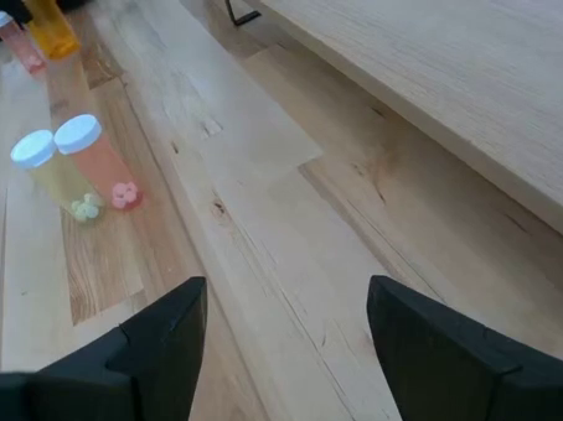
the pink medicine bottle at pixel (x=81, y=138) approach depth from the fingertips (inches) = 5.1
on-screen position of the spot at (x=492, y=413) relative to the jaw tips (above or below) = below
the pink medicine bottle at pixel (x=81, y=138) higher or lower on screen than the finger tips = higher
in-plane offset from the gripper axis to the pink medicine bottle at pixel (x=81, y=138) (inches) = left 4.2 and up 0.9
